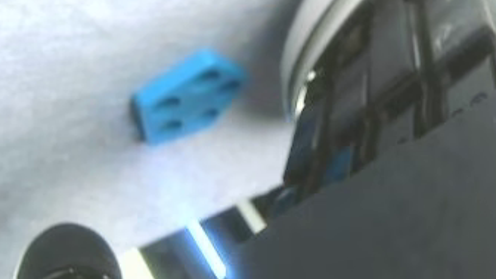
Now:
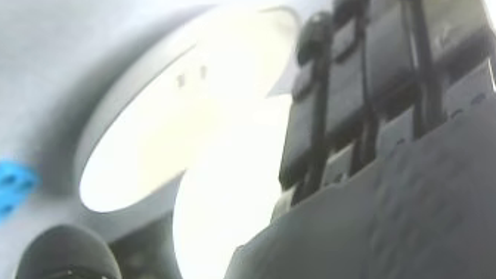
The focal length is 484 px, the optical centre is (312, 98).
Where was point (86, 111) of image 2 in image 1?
out of view
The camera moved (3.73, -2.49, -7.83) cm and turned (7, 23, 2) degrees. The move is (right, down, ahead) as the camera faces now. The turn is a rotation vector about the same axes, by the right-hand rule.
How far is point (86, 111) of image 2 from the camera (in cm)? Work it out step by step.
Match in image 1: out of view, so can't triangulate
Estimated depth: about 26.8 cm
